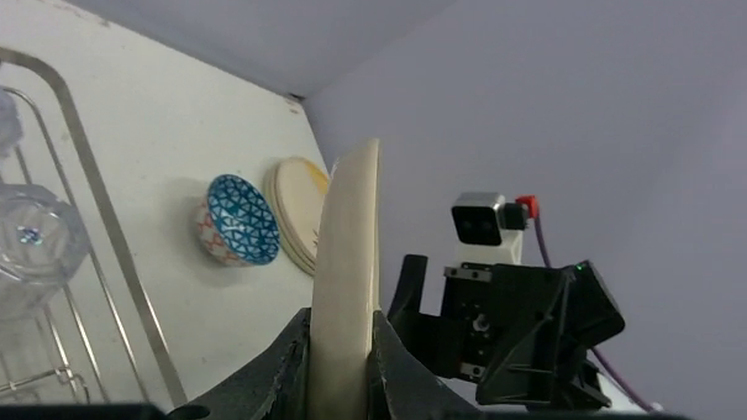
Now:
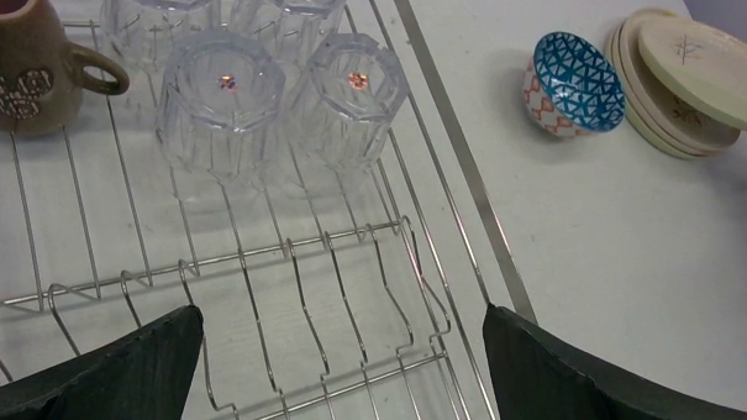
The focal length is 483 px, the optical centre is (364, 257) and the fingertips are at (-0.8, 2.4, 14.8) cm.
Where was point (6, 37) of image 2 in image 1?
out of view
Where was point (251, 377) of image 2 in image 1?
out of view
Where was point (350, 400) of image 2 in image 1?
out of view
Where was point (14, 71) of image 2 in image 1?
out of view
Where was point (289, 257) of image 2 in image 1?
out of view
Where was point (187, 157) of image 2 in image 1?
out of view
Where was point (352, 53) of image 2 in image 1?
[23, 204]
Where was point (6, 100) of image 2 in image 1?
out of view
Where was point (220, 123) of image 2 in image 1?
out of view
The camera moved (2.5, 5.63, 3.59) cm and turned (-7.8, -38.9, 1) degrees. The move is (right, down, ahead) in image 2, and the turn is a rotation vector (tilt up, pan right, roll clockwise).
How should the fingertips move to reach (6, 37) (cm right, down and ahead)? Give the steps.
In image 1: out of view, so can't triangulate
Depth ≈ 23.8 cm
Right of the camera ≈ -17.9 cm
Down from the camera ≈ -11.0 cm
From the fingertips = (right, down, depth) − fingertips = (-17.9, -11.0, 23.8) − (-0.8, 2.4, 14.8) = (-17.1, -13.4, 9.0) cm
Between the fingers? no
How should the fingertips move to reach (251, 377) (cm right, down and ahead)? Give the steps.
In image 1: out of view, so can't triangulate
Depth ≈ 33.3 cm
Right of the camera = (x − centre x) × depth ÷ focal length = (251 − 364) × 33.3 ÷ 483 = -7.8 cm
Down from the camera = (y − centre y) × depth ÷ focal length = (377 − 257) × 33.3 ÷ 483 = 8.3 cm
From the fingertips = (right, down, depth) − fingertips = (-7.8, 8.3, 33.3) − (-0.8, 2.4, 14.8) = (-7.0, 5.9, 18.5) cm
Between the fingers? no
